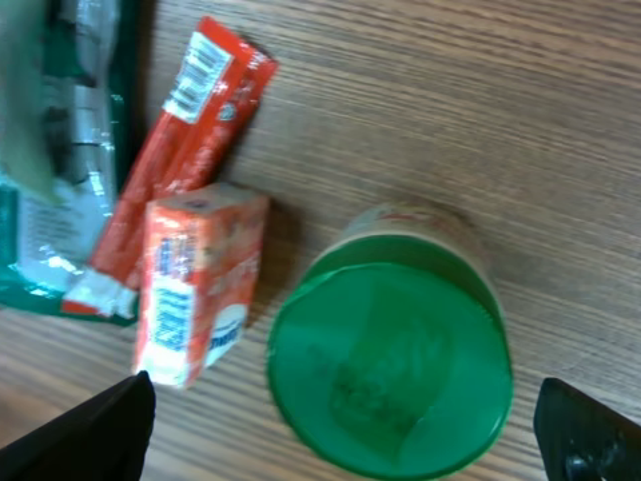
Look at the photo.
What's the camera depth reading for point column 354, row 67? Use inches. Leave out the unit. -> 6.8
depth from camera for point column 27, row 44
Use inches. Leave out the unit. -> 7.2
Which one is farther, camera-wise: point column 512, row 344 or point column 253, row 369? -> point column 253, row 369
Which one's nearer, point column 558, row 382 or point column 278, row 170? -> point column 558, row 382
How far away does point column 154, row 87 sit from the point where this was shot? Use inches. Leave out the unit. -> 7.8
How far is point column 512, row 344 located from point column 27, row 44? Use inches. Leave out the unit. -> 9.4
